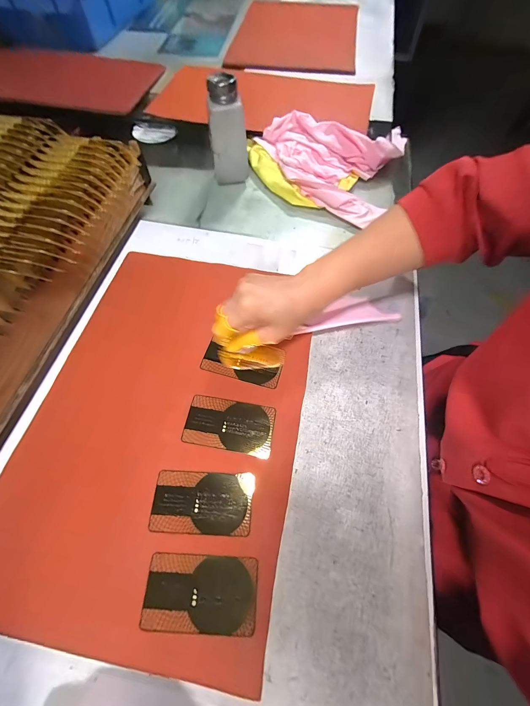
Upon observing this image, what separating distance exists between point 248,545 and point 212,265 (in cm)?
31.8

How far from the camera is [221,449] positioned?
277mm

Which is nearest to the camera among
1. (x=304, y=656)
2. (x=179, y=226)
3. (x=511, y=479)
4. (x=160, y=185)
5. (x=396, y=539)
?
(x=511, y=479)

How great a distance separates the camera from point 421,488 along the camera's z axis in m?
0.273

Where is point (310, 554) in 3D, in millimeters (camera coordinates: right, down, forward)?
(38, 169, 245)

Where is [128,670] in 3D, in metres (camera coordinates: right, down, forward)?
(-0.098, 0.229, 0.211)

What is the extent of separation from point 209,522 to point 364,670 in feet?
0.502

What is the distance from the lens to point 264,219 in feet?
1.452

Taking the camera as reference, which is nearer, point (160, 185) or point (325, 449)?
point (325, 449)

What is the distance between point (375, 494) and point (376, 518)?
19 millimetres

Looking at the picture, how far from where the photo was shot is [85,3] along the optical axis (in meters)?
0.622

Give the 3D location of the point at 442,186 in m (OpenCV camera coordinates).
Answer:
(0.164, -0.154, 0.271)

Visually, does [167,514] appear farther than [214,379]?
No

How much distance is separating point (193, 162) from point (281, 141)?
16.2 cm

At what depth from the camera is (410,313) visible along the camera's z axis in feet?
1.176

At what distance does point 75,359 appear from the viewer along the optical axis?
36.1cm

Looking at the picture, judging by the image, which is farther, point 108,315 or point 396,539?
point 108,315

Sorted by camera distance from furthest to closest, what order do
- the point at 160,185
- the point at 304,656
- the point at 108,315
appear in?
the point at 160,185
the point at 108,315
the point at 304,656

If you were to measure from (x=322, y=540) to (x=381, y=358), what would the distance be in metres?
0.195

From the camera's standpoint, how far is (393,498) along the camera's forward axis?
0.266 metres

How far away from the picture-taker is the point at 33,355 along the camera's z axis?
297 millimetres

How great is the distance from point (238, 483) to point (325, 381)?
0.137m

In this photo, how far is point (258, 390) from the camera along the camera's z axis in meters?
0.304
